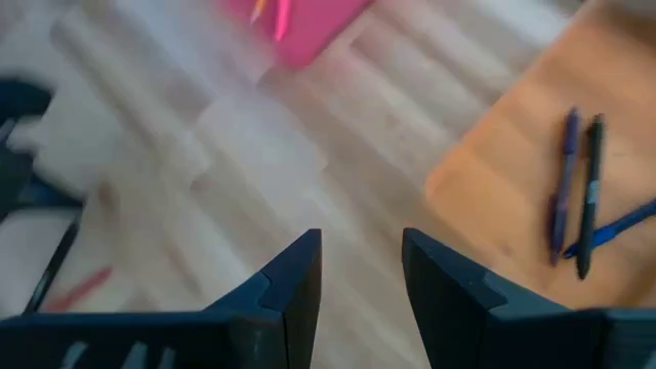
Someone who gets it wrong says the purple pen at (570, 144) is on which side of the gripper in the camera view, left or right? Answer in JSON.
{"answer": "left"}
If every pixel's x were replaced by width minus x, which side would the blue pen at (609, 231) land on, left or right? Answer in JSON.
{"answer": "left"}
